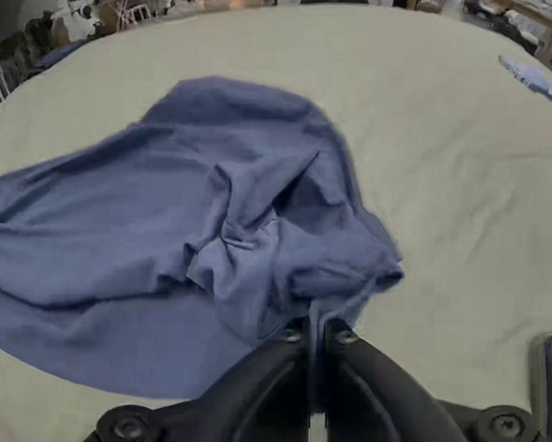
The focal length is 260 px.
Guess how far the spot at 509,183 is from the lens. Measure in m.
0.186 m
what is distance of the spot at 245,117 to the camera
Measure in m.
0.282 m
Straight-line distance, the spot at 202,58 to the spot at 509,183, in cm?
49.8 cm
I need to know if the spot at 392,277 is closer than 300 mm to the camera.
Yep
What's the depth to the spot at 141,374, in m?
0.179 m
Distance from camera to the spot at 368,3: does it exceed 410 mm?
Yep
